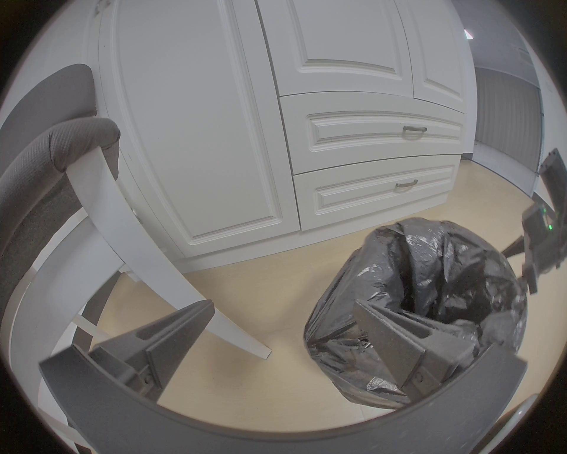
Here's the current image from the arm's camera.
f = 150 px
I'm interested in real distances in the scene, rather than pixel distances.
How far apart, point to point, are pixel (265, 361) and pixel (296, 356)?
About 0.070 meters.
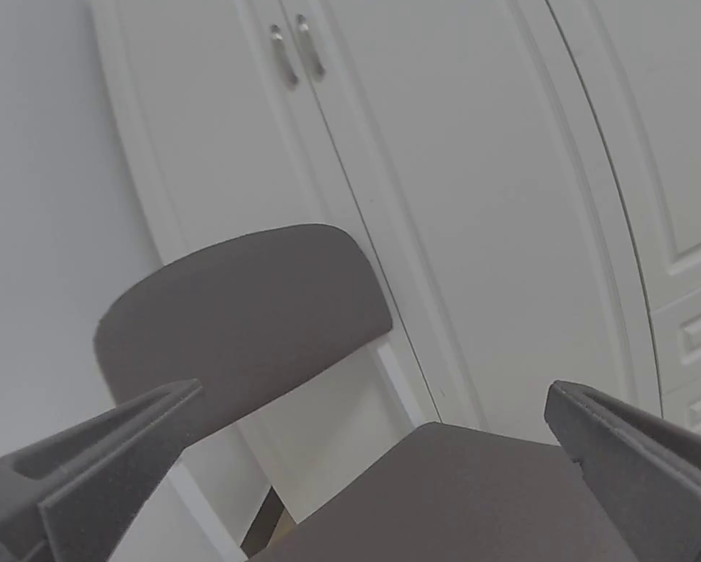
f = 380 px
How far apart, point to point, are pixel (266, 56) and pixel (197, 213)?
About 0.296 meters.
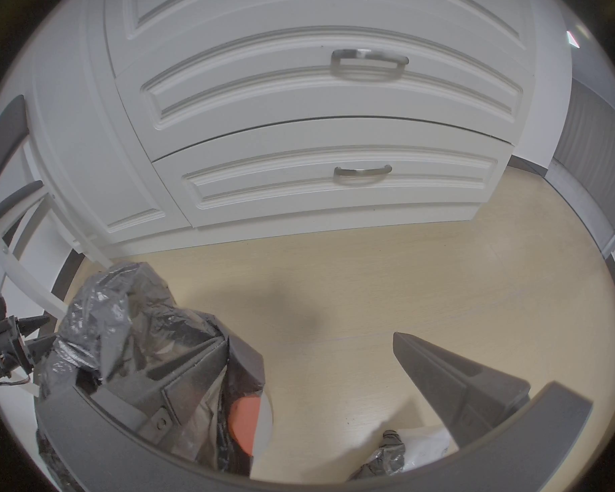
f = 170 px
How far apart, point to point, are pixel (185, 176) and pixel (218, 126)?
About 0.127 meters.
